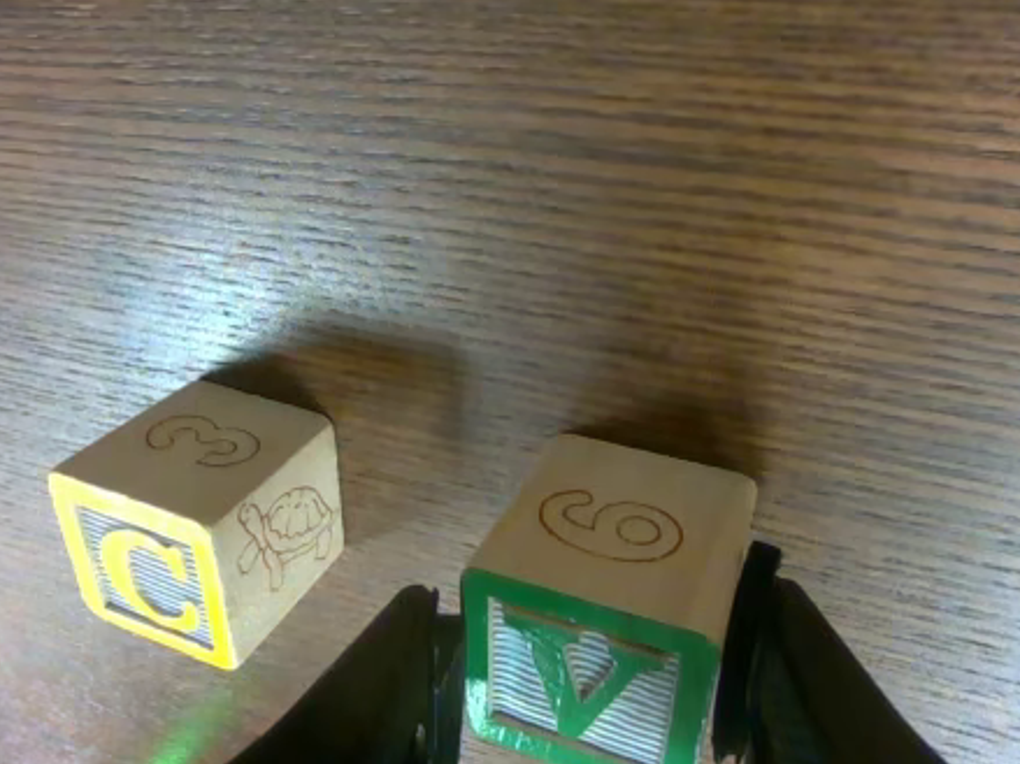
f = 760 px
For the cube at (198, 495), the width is 4.6 cm.
